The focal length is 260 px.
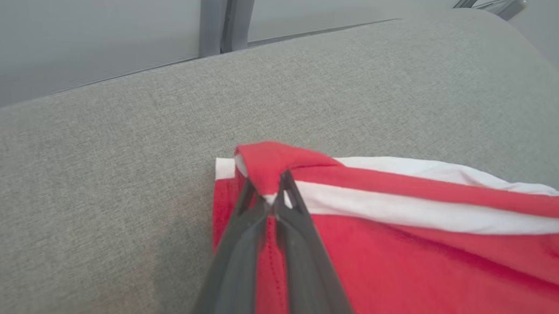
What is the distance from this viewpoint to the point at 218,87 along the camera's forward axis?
0.196 meters

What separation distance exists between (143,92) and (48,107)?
0.055 metres

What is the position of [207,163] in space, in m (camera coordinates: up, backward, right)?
(-0.005, -0.164, -0.045)

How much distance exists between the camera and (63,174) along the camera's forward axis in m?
0.136

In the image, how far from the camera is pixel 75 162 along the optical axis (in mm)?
140

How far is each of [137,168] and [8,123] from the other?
7.7cm

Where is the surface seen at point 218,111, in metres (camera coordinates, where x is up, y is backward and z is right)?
(0.032, -0.186, -0.043)

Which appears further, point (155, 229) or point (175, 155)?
point (175, 155)

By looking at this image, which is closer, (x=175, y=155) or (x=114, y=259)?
(x=114, y=259)

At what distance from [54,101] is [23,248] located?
8.9 cm

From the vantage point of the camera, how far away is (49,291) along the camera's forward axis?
4.40 inches

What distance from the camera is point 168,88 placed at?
0.183 m

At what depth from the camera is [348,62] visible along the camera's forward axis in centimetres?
22.8

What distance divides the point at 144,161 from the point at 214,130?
4.8 cm

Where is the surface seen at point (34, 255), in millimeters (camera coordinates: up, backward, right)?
(-46, -115, -113)

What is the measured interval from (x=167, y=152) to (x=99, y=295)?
8.0cm

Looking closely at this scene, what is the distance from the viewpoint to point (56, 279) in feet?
0.375

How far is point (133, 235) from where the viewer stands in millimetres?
132

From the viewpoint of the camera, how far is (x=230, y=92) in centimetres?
19.7

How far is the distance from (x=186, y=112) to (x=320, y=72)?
117mm

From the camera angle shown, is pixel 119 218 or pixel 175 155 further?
pixel 175 155
